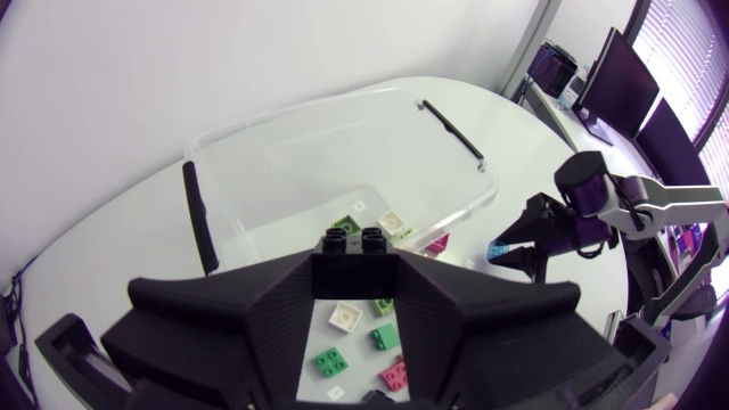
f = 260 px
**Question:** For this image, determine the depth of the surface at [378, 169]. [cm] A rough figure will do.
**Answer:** 42

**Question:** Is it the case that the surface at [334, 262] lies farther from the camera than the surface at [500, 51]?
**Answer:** No

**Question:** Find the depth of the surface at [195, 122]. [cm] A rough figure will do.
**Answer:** 39

